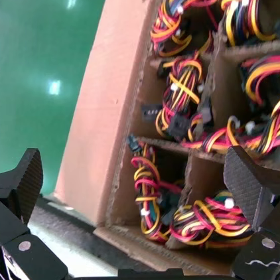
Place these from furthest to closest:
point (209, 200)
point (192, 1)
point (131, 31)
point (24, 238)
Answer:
point (131, 31) → point (192, 1) → point (209, 200) → point (24, 238)

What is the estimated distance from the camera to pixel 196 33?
1.000 feet

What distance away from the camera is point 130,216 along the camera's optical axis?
0.316m

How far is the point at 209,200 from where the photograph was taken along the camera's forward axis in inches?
8.35

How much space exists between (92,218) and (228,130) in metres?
0.172

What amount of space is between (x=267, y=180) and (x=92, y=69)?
1.073ft

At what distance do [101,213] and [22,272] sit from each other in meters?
0.234

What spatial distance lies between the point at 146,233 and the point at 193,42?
20.0 centimetres

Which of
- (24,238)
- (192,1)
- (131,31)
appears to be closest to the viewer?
(24,238)

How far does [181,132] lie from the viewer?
25.8cm

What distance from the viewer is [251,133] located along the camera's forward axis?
0.719 feet

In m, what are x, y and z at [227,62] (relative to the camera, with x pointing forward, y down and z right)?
(0.263, -0.068, 0.076)

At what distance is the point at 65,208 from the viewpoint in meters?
0.435

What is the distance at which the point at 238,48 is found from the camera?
255 millimetres

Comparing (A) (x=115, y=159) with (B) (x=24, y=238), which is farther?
(A) (x=115, y=159)

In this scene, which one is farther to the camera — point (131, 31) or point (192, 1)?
point (131, 31)

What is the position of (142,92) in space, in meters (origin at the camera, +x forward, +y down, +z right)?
(0.323, -0.053, 0.002)

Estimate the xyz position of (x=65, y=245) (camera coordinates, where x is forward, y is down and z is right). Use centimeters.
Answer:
(31.5, 11.8, -8.4)

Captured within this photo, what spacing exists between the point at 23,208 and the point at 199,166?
0.580ft

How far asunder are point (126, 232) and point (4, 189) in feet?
0.636

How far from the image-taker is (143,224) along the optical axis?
0.931 feet

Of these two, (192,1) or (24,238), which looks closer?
(24,238)

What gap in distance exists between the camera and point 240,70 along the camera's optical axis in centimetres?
25.7
